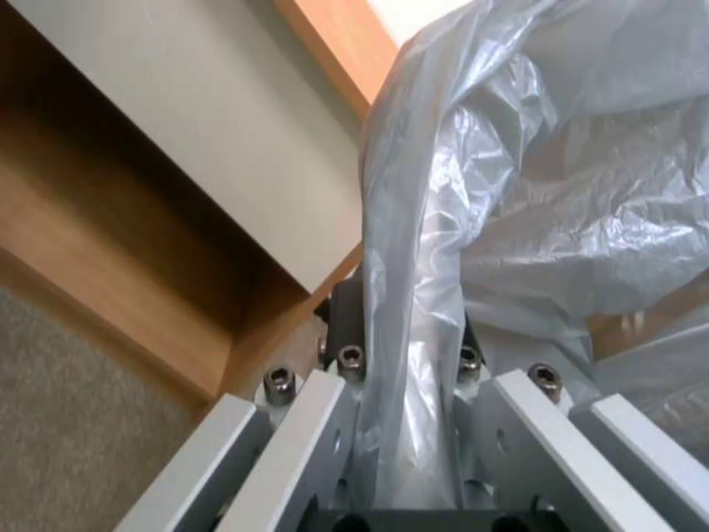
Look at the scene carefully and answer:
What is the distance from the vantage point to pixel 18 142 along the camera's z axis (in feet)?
1.435

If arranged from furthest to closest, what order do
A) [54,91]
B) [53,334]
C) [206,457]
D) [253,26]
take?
[54,91], [53,334], [253,26], [206,457]

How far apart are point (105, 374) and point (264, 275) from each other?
0.234 meters

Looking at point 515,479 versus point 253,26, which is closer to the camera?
point 515,479

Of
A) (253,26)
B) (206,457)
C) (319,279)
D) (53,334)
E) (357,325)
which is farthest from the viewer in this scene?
(53,334)

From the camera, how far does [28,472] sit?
1.216 ft

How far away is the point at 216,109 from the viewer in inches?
11.49

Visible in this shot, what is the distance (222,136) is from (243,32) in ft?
0.225

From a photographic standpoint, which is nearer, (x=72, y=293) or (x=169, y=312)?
(x=72, y=293)

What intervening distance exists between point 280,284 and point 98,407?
0.821ft

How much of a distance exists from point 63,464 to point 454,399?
47.9cm

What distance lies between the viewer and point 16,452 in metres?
0.371

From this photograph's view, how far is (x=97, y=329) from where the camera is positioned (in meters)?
0.433

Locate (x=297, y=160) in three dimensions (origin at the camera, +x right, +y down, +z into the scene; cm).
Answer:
(-4.8, -6.7, 31.2)

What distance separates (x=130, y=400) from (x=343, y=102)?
418mm

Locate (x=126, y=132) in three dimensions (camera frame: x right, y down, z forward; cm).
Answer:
(-35.9, -15.6, 56.5)

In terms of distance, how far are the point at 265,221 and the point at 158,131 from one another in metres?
0.106

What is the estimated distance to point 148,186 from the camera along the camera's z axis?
55.3 cm

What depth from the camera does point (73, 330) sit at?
442mm

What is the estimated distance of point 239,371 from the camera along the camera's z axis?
46.3 cm

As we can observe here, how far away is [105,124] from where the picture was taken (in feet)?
1.773

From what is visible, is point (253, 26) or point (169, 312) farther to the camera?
point (169, 312)

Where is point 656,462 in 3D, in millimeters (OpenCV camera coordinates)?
(57, 28, 65)
